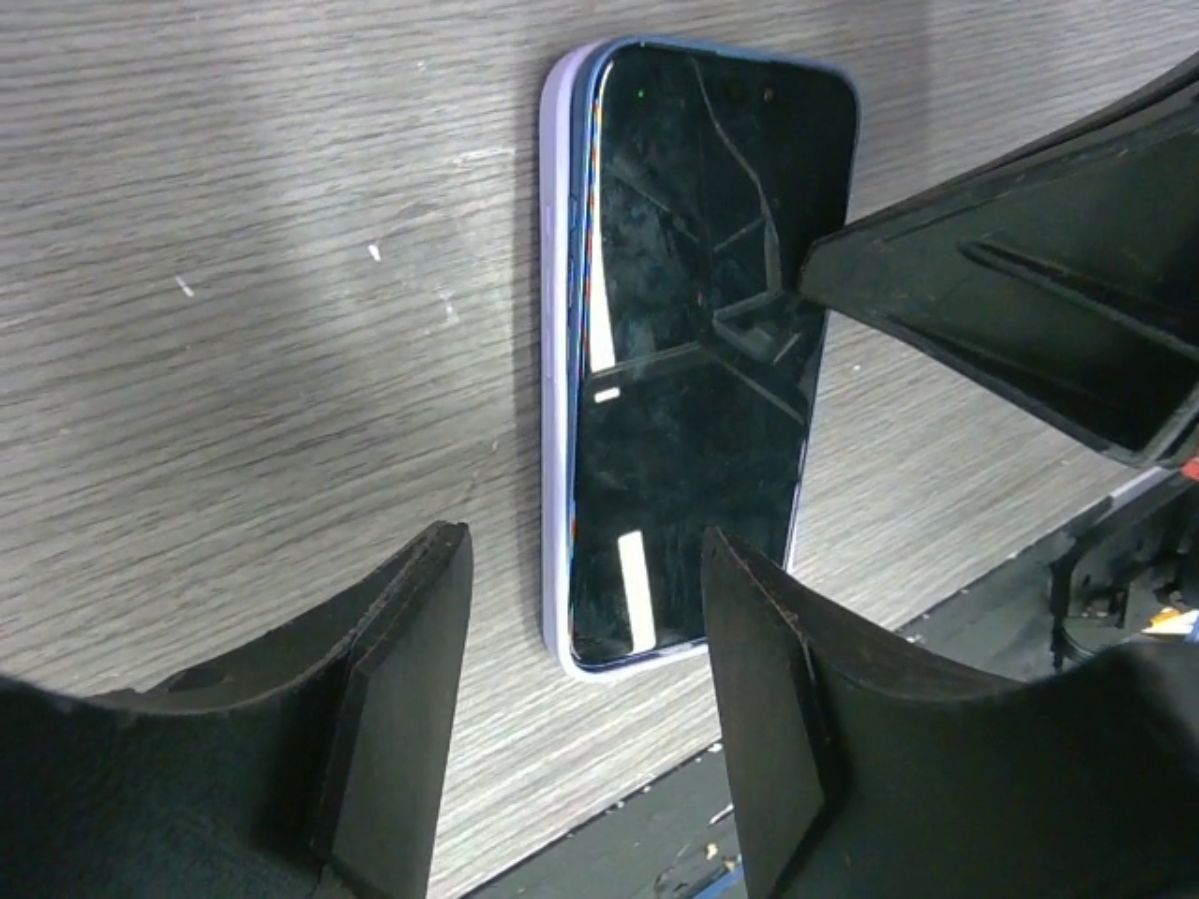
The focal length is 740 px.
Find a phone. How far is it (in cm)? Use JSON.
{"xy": [709, 154], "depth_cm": 15.7}
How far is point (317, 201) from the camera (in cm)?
13.7
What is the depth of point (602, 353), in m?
0.163
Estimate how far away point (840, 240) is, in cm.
16.3
